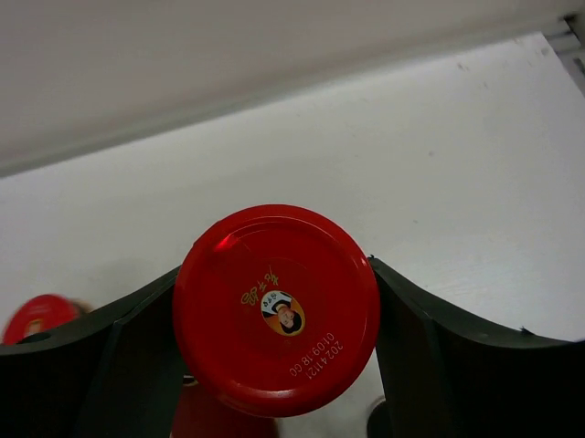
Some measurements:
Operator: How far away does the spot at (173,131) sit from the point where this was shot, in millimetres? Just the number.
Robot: 514
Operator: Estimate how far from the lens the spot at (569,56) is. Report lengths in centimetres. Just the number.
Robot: 43.9
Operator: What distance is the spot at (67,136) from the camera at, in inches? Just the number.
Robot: 21.6
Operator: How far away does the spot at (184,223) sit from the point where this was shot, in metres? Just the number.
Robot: 0.450
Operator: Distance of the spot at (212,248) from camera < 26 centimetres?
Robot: Yep
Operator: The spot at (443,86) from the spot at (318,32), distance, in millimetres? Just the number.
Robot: 172
